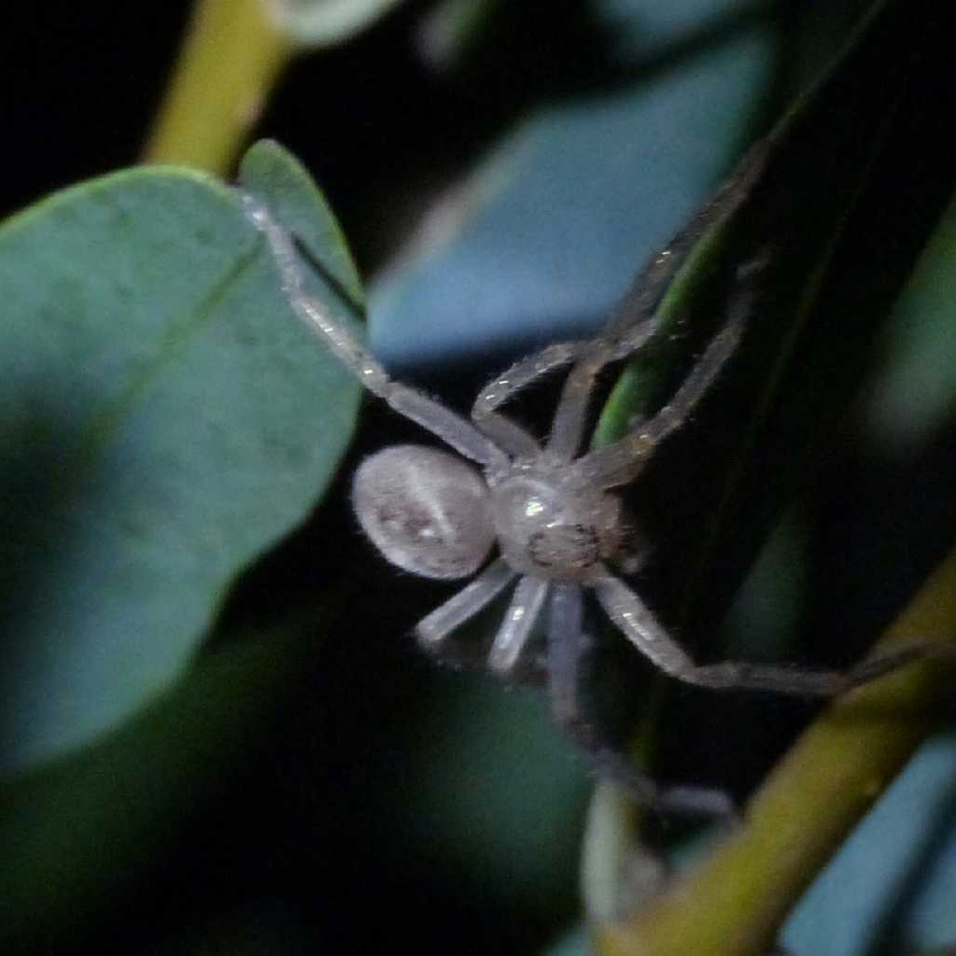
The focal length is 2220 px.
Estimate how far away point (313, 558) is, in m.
0.121
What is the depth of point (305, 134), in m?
0.120
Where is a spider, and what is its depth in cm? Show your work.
Position in the image: (546, 503)
Edges: (246, 192), (730, 805)
Apparent size = √((730 - 246)² + (805 - 192)²) = 781 px
Actual size ≈ 4.2 cm
Depth = focal length × actual size / apparent size = 2220 × 4.2 / 781 = 11.9 cm
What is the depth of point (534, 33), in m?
0.116
